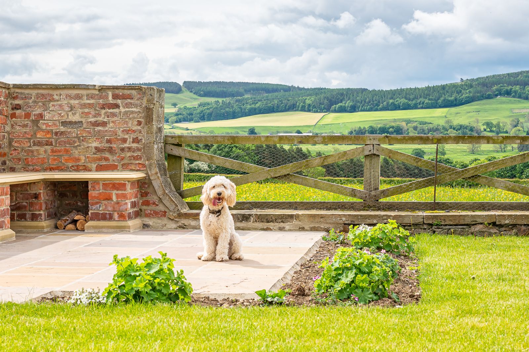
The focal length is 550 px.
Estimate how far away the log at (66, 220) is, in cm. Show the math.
Edges: (57, 228), (77, 211)
Physical size: about 37.1 cm
Apparent size = sqrt((77 - 57)^2 + (228 - 211)^2) = 26 px
Depth = focal length * physical size / apparent size = 550 * 37.1 / 26 = 784.8 cm
